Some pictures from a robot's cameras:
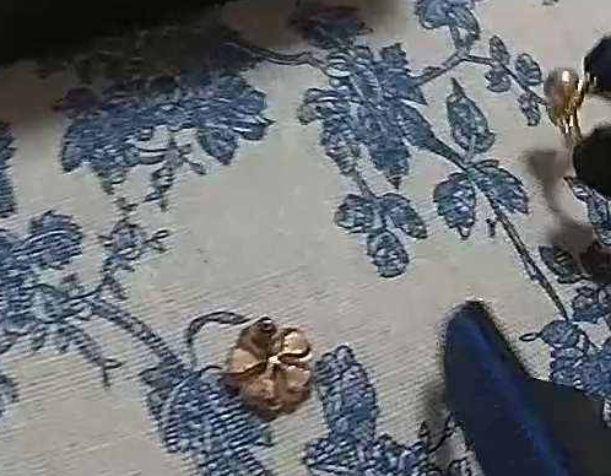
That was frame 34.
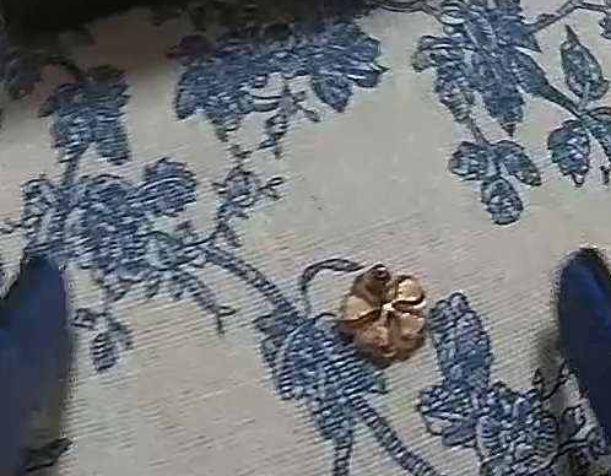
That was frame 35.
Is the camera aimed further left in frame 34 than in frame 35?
No
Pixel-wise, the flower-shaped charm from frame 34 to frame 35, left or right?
Right
